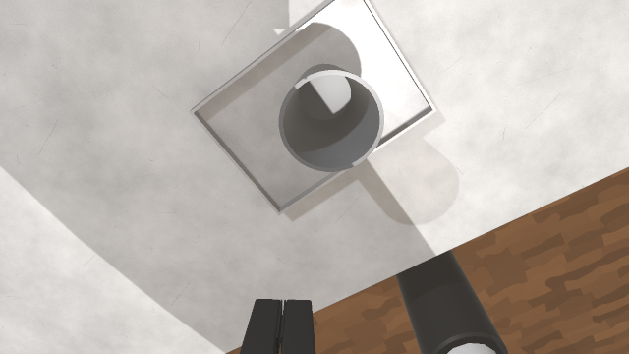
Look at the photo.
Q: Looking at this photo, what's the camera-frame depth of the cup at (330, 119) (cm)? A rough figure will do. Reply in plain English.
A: The z-distance from the camera to the cup at (330, 119) is 38 centimeters.
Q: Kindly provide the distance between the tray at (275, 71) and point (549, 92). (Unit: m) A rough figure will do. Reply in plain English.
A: Between the tray at (275, 71) and point (549, 92), the distance is 0.24 meters.
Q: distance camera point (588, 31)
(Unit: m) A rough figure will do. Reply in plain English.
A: Point (588, 31) lies at roughly 0.37 meters from the camera.
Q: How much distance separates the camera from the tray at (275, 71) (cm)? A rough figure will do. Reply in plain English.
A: The estimated depth of the tray at (275, 71) from the camera is 37 centimeters.
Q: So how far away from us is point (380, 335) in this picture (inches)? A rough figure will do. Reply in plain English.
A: From the lens, point (380, 335) is about 54 inches away.
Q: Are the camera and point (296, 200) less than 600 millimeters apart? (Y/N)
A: Y.
